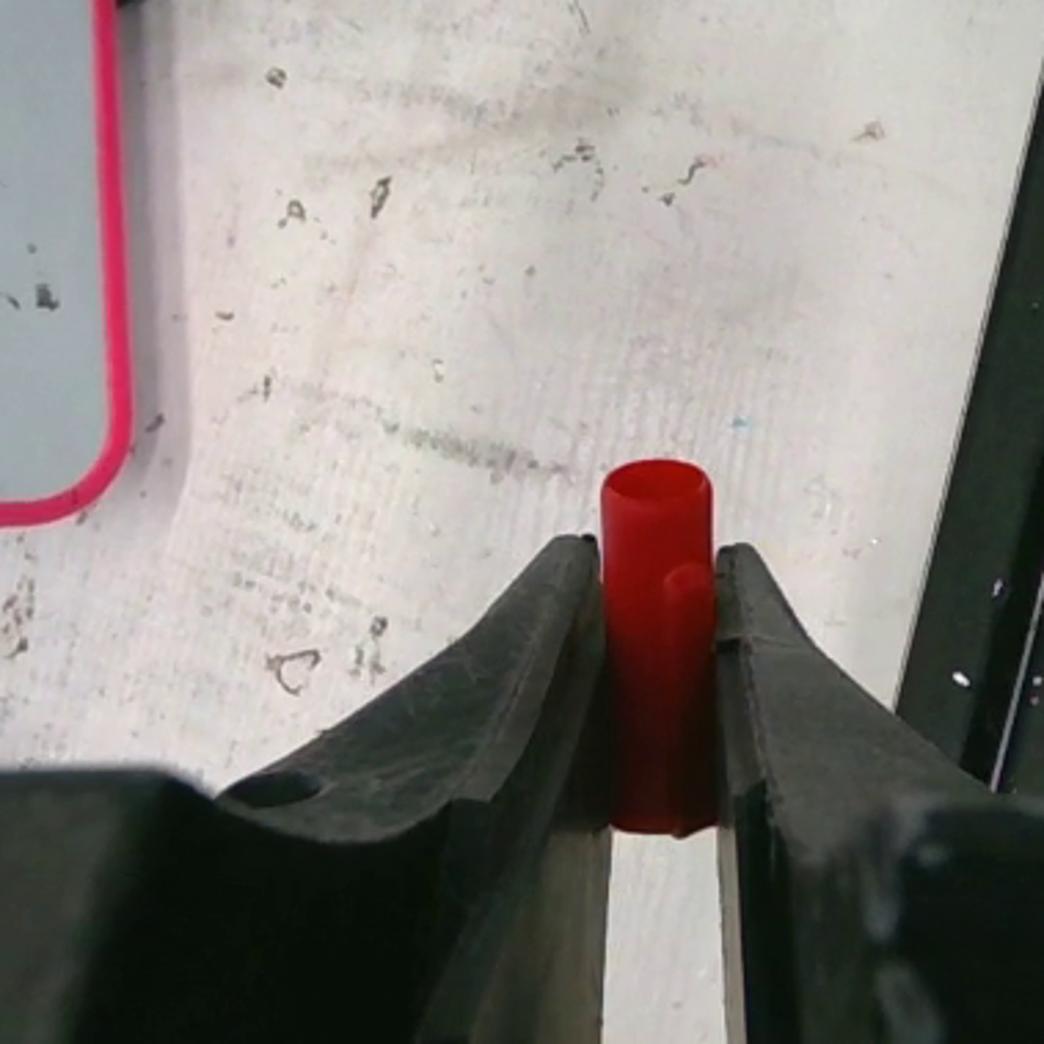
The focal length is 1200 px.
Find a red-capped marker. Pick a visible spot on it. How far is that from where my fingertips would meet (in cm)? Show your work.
Where the fingertips would meet: at (660, 566), depth: about 14.9 cm
Red-capped marker: at (654, 491), depth: about 11.2 cm
Ahead = object depth - fingertip depth = 11.2 - 14.9 = -3.7 cm
Right of the fingertips: about 0.1 cm
Down from the fingertips: about -1.1 cm
Straight-line distance = sqrt(ahead^2 + right^2 + down^2) = sqrt((-3.7)^2 + 0.1^2 + (-1.1)^2) = 3.9 cm
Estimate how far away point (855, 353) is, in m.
0.287
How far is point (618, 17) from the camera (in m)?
0.302
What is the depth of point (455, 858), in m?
0.060
